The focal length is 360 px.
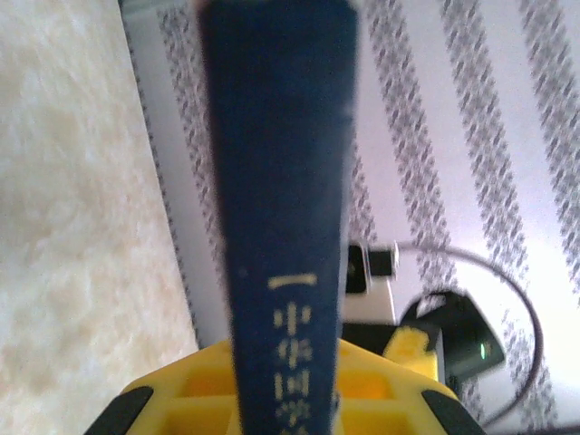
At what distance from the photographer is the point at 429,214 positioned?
2.250ft

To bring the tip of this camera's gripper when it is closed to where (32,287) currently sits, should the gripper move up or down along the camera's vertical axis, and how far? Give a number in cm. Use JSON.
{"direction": "down", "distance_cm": 2.9}

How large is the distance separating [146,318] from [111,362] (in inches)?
3.87

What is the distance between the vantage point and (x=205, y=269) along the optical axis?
2.432 feet

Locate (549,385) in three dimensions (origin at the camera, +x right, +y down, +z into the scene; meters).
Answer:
(0.515, 0.320, 0.683)

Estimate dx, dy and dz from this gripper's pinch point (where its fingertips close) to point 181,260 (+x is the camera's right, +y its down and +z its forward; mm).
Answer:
(-214, 49, 651)

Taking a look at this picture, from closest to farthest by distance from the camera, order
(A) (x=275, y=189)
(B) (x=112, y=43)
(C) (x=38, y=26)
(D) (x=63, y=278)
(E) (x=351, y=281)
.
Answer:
(A) (x=275, y=189) < (E) (x=351, y=281) < (D) (x=63, y=278) < (C) (x=38, y=26) < (B) (x=112, y=43)

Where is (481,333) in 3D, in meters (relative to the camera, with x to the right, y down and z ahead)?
(0.159, 0.090, 0.284)

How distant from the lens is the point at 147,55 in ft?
2.379

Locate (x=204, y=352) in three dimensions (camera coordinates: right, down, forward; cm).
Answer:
(-1.7, 2.9, 7.8)

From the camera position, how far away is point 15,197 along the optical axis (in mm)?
335

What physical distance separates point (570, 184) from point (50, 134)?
0.838 metres

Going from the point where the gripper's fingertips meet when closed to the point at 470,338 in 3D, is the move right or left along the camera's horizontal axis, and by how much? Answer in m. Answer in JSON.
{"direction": "right", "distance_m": 0.150}

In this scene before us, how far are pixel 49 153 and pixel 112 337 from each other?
22.6cm

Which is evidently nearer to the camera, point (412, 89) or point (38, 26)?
point (38, 26)

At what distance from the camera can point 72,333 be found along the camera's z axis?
1.209ft

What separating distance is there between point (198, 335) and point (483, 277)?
58.4cm

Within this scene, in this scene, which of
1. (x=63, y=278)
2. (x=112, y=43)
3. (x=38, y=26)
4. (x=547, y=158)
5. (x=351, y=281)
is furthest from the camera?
(x=547, y=158)

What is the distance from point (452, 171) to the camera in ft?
2.219

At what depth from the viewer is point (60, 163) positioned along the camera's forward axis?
40.4 cm

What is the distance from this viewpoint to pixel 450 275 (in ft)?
2.250

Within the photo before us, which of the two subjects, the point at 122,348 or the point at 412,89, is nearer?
the point at 122,348

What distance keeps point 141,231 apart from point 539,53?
767 millimetres

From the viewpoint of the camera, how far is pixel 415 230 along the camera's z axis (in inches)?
27.18

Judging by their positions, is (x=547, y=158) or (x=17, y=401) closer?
(x=17, y=401)

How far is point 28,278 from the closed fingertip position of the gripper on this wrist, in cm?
33.7

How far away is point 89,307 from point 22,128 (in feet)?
0.666
